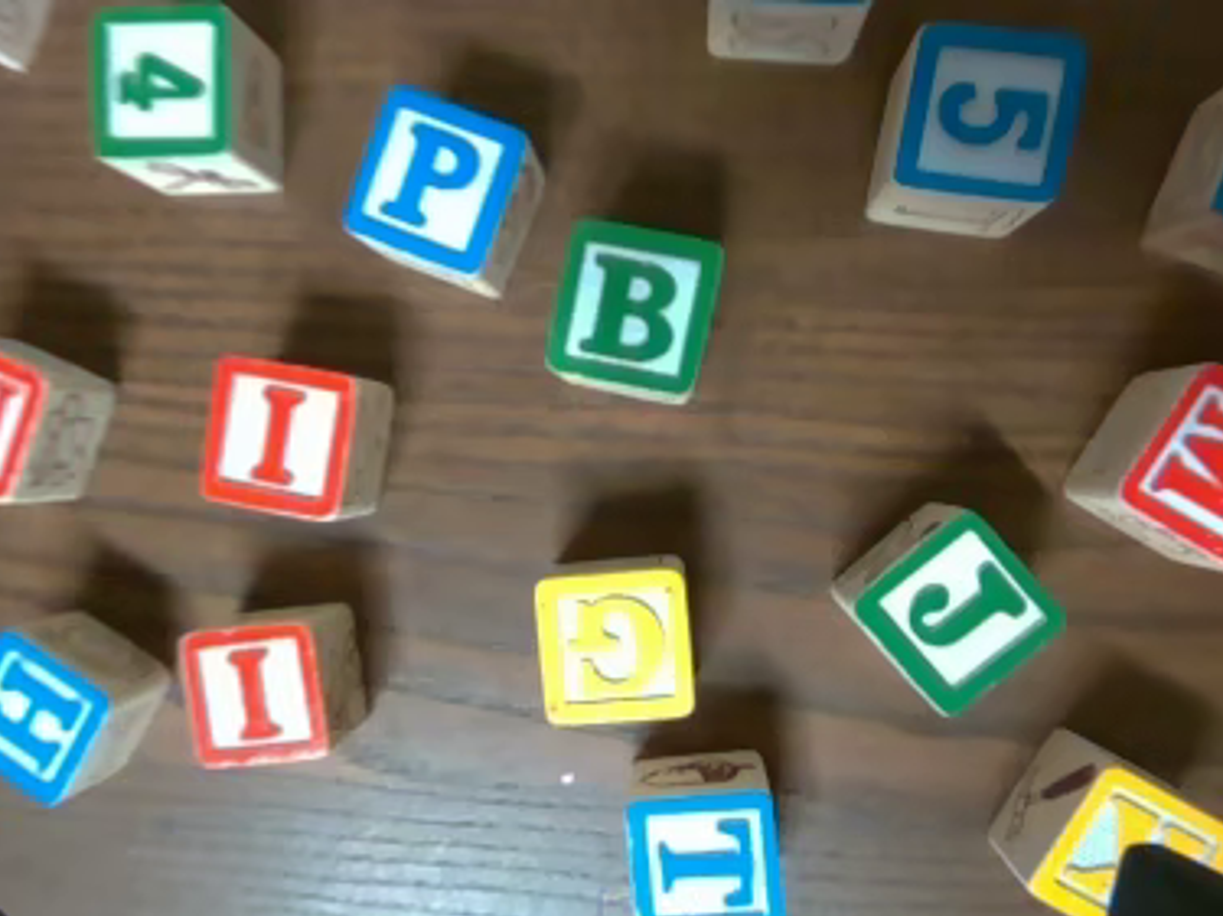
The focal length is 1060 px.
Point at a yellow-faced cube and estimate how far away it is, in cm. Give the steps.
Location: (614, 604)
Edges: (608, 565), (621, 721)
Size in the image = √((621 − 608)² + (721 − 565)²) = 157 px
Real size ≈ 3.2 cm
Distance = focal length × real size ÷ size in the image = 1060 × 3.2 ÷ 157 = 21.6 cm
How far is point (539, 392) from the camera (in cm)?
24.0
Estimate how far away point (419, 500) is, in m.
0.25
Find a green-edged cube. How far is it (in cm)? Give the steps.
Location: (644, 275)
Edges: (619, 394), (651, 231)
Size in the image = √((651 − 619)² + (394 − 231)²) = 166 px
Real size ≈ 3.2 cm
Distance = focal length × real size ÷ size in the image = 1060 × 3.2 ÷ 166 = 20.4 cm
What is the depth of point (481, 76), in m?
0.23
